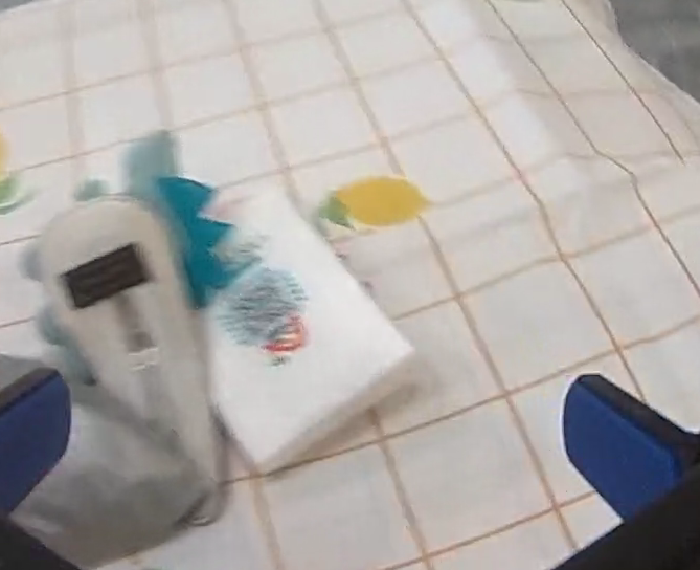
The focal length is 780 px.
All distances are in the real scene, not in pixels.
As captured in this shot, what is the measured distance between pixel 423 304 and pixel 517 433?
65 mm

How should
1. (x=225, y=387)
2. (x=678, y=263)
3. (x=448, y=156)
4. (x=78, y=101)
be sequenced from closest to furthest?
(x=225, y=387), (x=678, y=263), (x=448, y=156), (x=78, y=101)

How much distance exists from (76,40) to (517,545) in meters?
0.352

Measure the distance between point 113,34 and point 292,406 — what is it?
0.263 m

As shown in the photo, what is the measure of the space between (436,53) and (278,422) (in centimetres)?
22.2

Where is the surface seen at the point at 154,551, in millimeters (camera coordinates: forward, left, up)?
(258, 67, -95)

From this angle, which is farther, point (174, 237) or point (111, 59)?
point (111, 59)

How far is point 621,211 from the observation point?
1.072ft

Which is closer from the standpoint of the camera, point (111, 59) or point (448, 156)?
point (448, 156)

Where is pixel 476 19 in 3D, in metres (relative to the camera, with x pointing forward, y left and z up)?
(0.406, -0.070, 0.143)

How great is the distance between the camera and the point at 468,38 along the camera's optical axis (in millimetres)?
398

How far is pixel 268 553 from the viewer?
10.14 inches

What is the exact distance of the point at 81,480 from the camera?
0.786 feet

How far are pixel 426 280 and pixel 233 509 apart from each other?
11.9 centimetres

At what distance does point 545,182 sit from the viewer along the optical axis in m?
0.334

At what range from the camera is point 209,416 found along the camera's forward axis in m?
0.273

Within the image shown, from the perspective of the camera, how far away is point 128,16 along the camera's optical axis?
16.75 inches

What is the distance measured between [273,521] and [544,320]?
0.421 ft

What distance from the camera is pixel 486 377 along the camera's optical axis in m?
0.292

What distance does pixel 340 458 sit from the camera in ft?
0.910

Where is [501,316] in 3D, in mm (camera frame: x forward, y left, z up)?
(305, -60, -13)

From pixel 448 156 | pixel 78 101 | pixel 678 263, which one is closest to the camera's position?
pixel 678 263

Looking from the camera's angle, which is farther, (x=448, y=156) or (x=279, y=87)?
(x=279, y=87)
